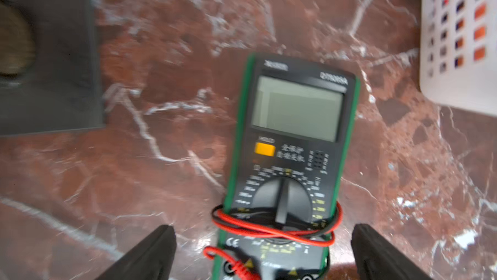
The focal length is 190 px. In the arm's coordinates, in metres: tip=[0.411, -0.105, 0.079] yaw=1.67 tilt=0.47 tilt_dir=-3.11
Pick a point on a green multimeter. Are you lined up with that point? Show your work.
Green multimeter: pixel (291, 147)
Going straight down, the gripper lands at: (261, 205)
Error right in the picture ≈ 0.022 m
Error up in the picture ≈ 0.038 m
Picture right, in the arm's axes = (cos(yaw), sin(yaw)) = (cos(1.67), sin(1.67)) = (-0.099, 0.995)
Picture up, in the arm's axes = (-sin(yaw), cos(yaw)) = (-0.995, -0.099)
Move = error right × picture right + error up × picture up = 0.022 × (-0.099, 0.995) + 0.038 × (-0.995, -0.099) = (-0.040, 0.018) m
New position = tip + move = (0.411, -0.105) + (-0.040, 0.018) = (0.371, -0.087) m
Distance to move = √((-0.040)² + 0.018²) = 0.044 m
Lined up (within 0.02 m)? 0.044 ≥ 0.02, so no
